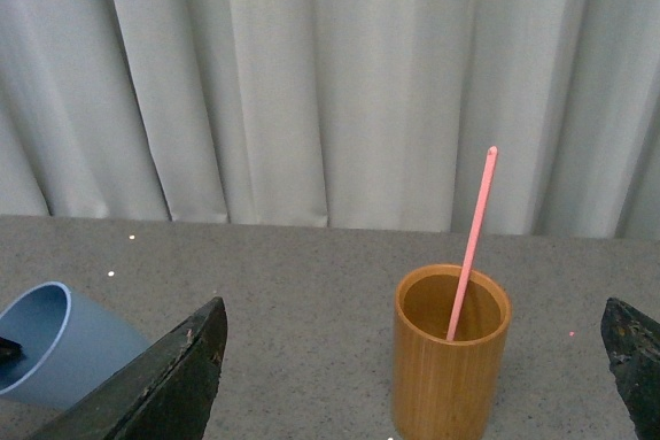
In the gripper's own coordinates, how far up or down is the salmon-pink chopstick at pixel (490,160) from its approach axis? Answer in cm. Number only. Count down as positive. +7.0
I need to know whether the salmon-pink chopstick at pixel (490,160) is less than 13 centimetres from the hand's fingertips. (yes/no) No.
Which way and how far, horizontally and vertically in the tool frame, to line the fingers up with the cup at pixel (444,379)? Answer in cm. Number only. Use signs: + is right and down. (+4.4, +18.8)
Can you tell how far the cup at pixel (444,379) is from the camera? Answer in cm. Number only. 31.1
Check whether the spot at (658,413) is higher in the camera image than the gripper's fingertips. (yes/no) No.
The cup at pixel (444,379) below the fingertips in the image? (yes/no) Yes.
